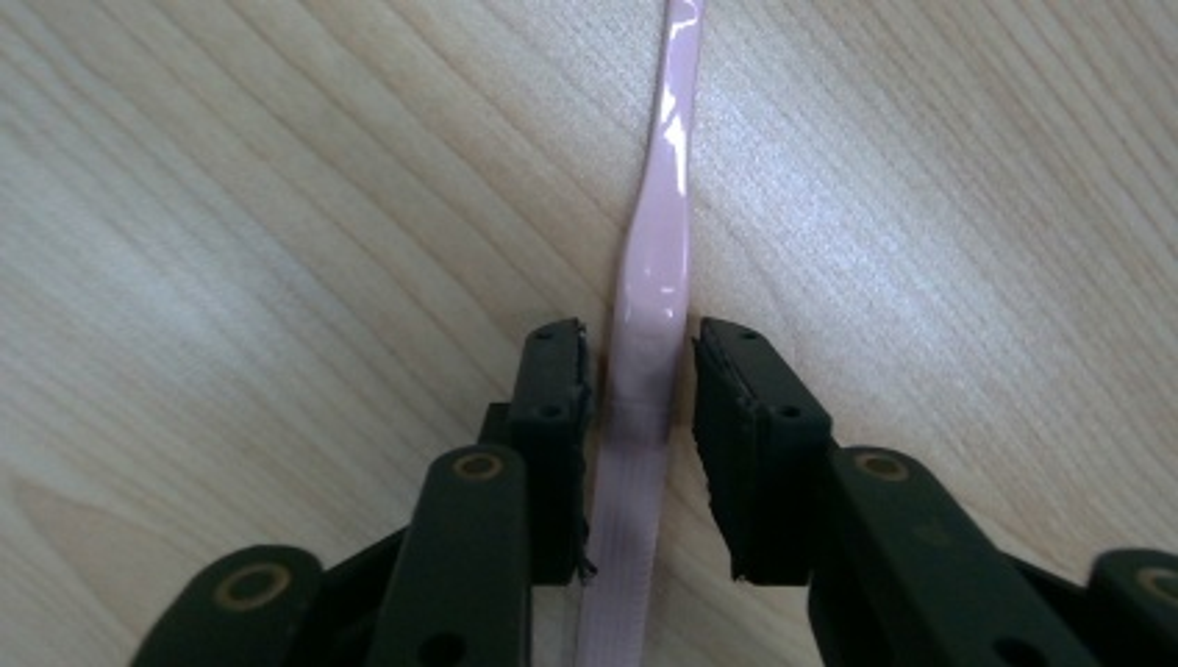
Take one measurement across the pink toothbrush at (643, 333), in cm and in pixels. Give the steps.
Actual span ≈ 1.2 cm
Edge pixels: (615, 330), (681, 338)
Apparent span = √((681 - 615)² + (338 - 330)²) = 66 px
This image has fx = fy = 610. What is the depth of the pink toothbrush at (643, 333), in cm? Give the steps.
Distance = focal length · actual span / apparent span = 610 · 1.2 / 66 = 11.1 cm
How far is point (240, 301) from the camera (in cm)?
11.4
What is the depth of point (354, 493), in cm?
12.1
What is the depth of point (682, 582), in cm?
12.2
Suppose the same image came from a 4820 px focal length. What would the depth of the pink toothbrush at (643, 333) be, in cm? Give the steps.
Distance = focal length · actual span / apparent span = 4820 · 1.2 / 66 = 87.6 cm
